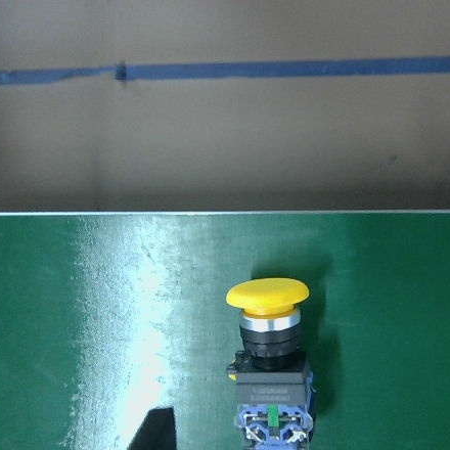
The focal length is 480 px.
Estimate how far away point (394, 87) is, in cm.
29.3
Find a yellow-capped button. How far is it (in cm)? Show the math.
Pixel: (270, 296)
Endpoints: (226, 297), (307, 297)
Size in the image = 307 - 226 = 81 px
Physical size ≈ 3.9 cm
Distance from the camera = focal length · physical size / size in the image = 480 · 3.9 / 81 = 23.1 cm
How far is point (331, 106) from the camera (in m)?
0.30
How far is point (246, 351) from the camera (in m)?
0.23
